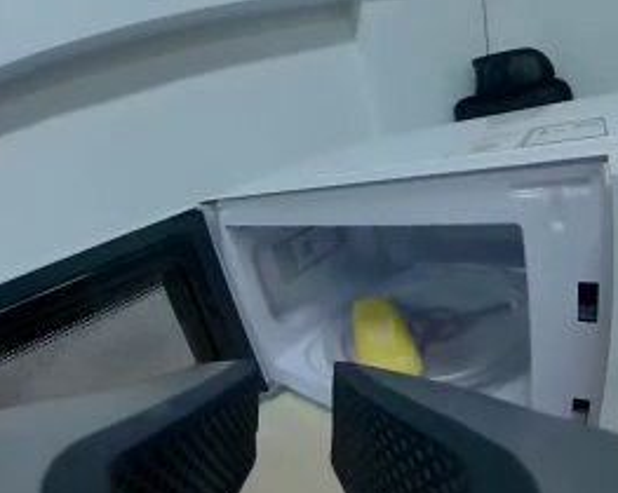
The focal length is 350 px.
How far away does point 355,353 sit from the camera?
0.397 meters

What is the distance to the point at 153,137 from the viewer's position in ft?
3.438

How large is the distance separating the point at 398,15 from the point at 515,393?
1284 mm

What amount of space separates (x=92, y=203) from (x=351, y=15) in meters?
1.128

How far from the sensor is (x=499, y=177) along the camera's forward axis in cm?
16.3

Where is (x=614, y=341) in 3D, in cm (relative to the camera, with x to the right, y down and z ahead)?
(13.5, 4.6, 13.1)

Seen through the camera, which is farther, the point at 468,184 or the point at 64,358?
the point at 64,358

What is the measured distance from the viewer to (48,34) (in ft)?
2.432

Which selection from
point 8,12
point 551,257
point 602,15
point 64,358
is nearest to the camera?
point 551,257

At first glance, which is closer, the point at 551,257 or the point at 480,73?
the point at 551,257

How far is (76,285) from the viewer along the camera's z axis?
29.0 cm

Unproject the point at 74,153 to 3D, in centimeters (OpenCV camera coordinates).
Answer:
(-74.7, -27.9, 97.4)

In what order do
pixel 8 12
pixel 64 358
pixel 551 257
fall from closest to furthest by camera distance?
1. pixel 551 257
2. pixel 64 358
3. pixel 8 12

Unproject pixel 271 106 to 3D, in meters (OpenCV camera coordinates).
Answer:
(-0.129, -0.478, 1.149)

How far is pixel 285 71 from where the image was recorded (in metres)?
1.136

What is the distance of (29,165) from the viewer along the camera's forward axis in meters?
0.929

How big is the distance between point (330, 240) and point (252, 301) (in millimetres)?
174

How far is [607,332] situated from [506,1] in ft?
5.224

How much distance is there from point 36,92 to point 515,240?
1.307 m

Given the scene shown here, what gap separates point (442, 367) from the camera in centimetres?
33.4

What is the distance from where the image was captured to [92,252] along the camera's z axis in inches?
11.70

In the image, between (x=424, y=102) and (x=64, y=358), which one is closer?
(x=64, y=358)

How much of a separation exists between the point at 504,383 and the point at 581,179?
216 millimetres
